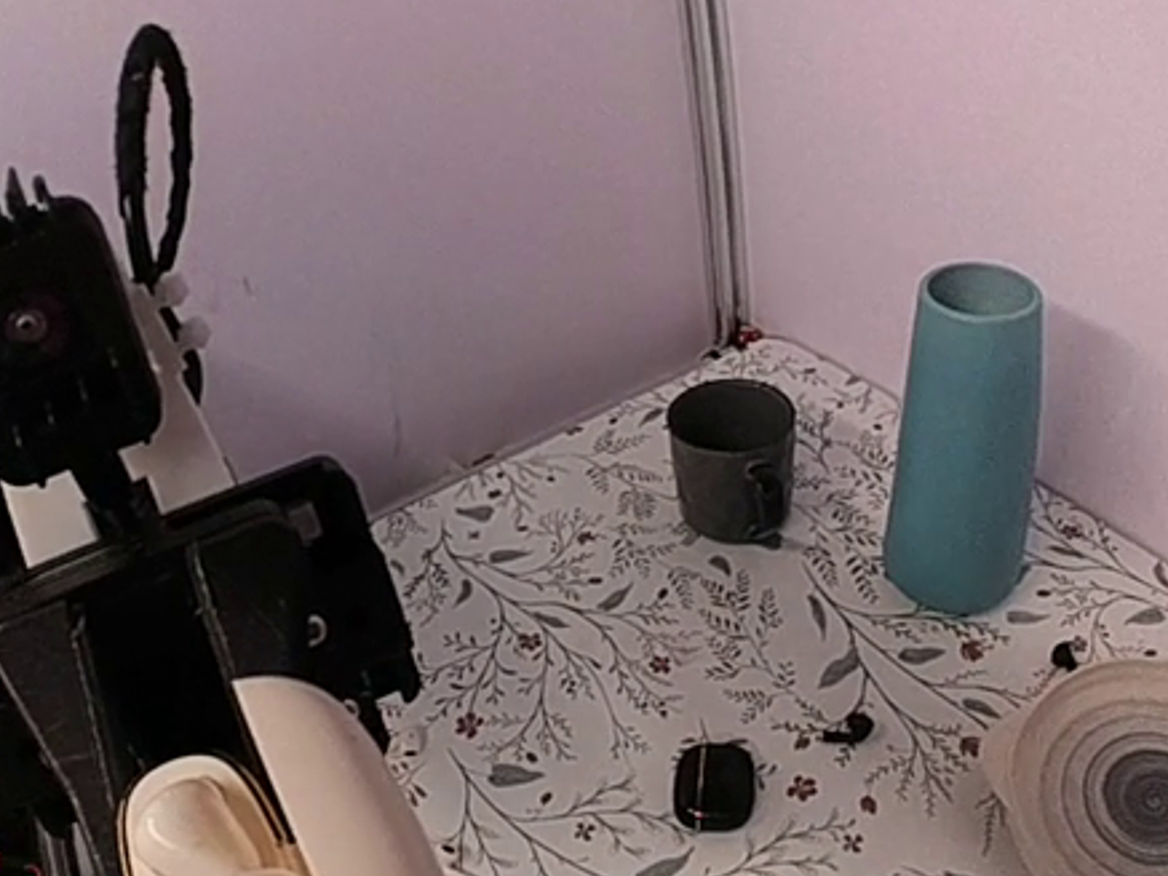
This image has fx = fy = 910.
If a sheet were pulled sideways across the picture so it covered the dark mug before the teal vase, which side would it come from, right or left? left
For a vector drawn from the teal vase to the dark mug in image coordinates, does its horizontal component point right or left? left
